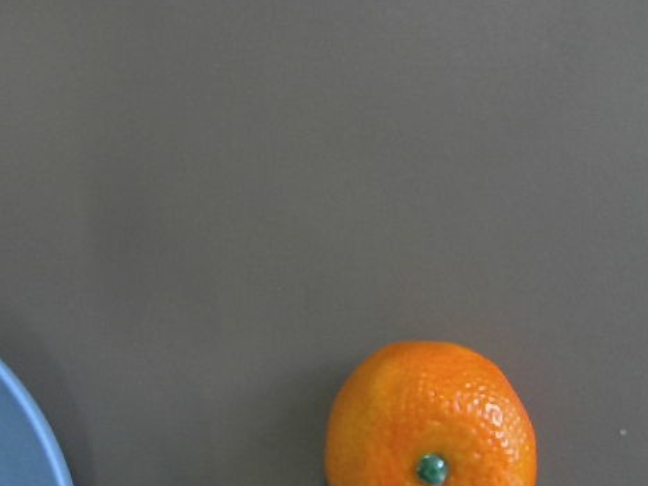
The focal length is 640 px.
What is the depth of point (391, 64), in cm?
26.9
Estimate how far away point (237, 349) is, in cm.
26.4
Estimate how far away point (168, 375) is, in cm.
26.6
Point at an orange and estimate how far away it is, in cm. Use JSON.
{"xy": [430, 453], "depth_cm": 19.7}
